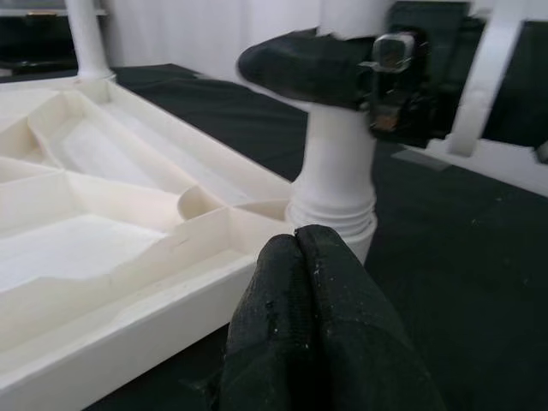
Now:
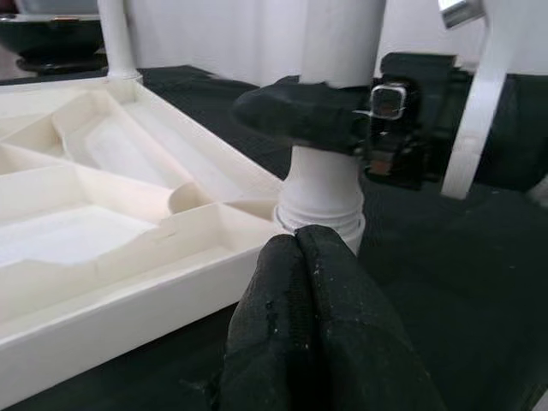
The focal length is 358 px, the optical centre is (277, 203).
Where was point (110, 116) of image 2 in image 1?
[87, 119]
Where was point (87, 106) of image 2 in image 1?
[61, 108]
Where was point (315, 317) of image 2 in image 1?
on the gripper
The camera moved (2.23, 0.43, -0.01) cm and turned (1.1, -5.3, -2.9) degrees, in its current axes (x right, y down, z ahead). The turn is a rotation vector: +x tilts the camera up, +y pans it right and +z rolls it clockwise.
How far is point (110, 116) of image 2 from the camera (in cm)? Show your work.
Same point in image 1: (87, 119)
Lens distortion: small
With the camera's turn undone = (87, 119) rotated by (-1.1, 5.3, 2.9) degrees = (132, 121)
Disparity in x = 132 − 110 = 22 px
Pixels from centre = 132 − 277 = -145 px
Depth = (focal length × move right − pixels from centre × move ahead) ÷ disparity = (358 × 2.23 − (-145) × (-0.01)) ÷ 22 = (798.34 − 1.45) ÷ 22 = 796.89 ÷ 22 = 36.2 cm
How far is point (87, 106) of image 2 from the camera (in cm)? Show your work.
Same point in image 1: (61, 108)
Lens distortion: small
With the camera's turn undone = (61, 108) rotated by (-1.1, 5.3, 2.9) degrees = (109, 110)
Disparity in x = 109 − 87 = 22 px
Pixels from centre = 109 − 277 = -168 px
Depth = (focal length × move right − pixels from centre × move ahead) ÷ disparity = (358 × 2.23 − (-168) × (-0.01)) ÷ 22 = (798.34 − 1.68) ÷ 22 = 796.66 ÷ 22 = 36.2 cm
